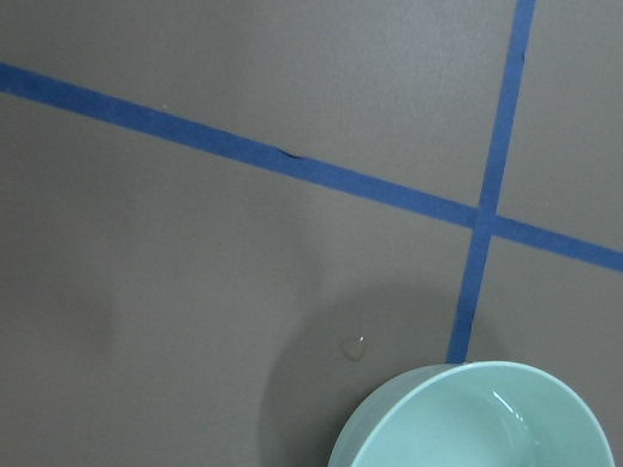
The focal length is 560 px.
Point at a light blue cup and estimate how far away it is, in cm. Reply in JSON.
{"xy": [481, 435], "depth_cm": 24.8}
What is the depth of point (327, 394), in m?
0.233
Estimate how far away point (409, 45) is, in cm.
25.0
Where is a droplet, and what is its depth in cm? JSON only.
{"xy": [352, 347], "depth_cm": 23.7}
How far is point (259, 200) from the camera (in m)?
0.227
